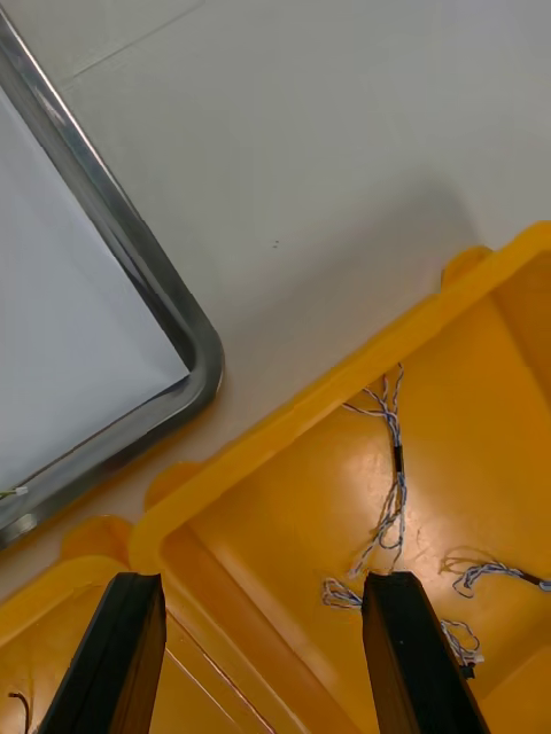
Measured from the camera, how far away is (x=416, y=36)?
0.292 meters

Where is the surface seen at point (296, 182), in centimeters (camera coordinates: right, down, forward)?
(2.0, -11.7, 28.7)

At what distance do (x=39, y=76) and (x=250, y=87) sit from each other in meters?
0.118

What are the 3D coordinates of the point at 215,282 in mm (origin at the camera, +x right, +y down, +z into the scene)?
(-31, -53, 284)

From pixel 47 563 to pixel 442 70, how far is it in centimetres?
41.0

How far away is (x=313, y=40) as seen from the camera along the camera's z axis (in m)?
0.279

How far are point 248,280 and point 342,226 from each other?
72mm

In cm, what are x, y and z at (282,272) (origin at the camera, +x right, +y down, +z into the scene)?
(1.1, -6.1, 29.2)

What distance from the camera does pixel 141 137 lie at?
0.264 metres

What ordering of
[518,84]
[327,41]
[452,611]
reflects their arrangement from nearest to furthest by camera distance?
1. [327,41]
2. [518,84]
3. [452,611]

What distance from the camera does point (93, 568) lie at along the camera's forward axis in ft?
0.728

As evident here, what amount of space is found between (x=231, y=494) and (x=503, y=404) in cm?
21.0

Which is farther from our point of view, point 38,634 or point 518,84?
point 518,84

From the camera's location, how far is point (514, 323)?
325 mm

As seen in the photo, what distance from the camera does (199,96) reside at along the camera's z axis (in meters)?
0.268

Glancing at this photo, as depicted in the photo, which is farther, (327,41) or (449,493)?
(449,493)

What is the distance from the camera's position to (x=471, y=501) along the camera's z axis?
0.338 meters

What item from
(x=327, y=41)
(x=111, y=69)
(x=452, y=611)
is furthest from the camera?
(x=452, y=611)

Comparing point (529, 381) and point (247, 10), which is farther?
point (529, 381)

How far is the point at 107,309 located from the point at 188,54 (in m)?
0.158

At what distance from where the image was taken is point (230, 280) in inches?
11.23

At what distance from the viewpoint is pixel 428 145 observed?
11.89 inches

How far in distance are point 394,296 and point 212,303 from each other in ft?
0.406
